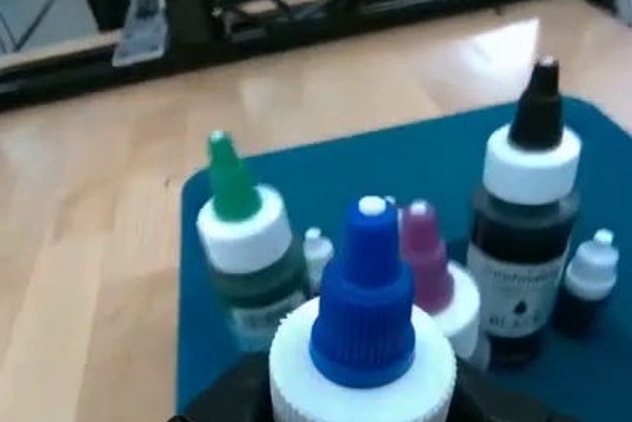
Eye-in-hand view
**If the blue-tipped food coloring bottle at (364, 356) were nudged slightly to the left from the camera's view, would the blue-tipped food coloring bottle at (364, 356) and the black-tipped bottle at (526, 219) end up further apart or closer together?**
further apart

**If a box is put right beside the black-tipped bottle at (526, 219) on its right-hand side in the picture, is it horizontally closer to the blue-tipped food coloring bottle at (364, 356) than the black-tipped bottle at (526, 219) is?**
no

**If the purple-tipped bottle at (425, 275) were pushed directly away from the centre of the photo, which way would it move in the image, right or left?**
right

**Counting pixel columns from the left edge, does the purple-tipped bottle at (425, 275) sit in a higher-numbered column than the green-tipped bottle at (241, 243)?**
yes

